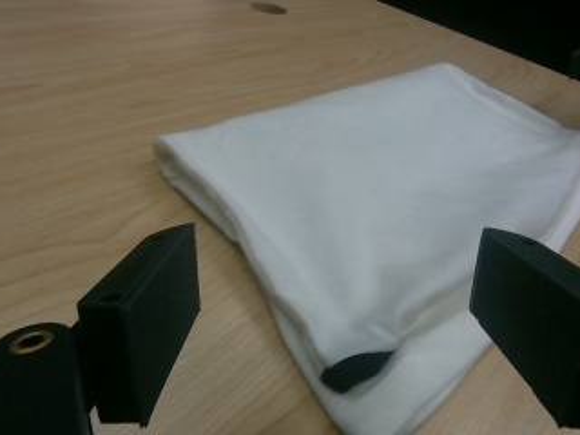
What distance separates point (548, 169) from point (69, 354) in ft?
1.060

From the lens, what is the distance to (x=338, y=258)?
19.2 centimetres

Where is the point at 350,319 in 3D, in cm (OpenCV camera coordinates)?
(2.5, 4.3, 16.4)

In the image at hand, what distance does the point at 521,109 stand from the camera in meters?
0.355

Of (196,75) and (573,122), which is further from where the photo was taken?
(573,122)

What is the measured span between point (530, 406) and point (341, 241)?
0.105 meters

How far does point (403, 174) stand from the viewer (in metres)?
0.257

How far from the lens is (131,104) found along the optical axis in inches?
10.77

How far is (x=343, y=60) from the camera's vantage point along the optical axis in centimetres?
41.2

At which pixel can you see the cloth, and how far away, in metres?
(394, 198), 0.237 metres

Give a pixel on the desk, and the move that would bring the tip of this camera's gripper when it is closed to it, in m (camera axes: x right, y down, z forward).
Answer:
[31,136], offset (-0.161, -0.053, 0.115)

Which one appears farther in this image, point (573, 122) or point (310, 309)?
point (573, 122)

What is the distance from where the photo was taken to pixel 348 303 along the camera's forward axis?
0.563ft

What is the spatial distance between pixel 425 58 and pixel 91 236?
1.405ft

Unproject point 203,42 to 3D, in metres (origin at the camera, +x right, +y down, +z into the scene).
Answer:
(-0.084, -0.170, 0.382)

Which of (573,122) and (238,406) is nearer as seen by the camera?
(238,406)

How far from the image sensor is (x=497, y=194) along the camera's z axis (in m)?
0.258

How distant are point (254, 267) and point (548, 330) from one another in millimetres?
120

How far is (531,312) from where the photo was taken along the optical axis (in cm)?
7.8
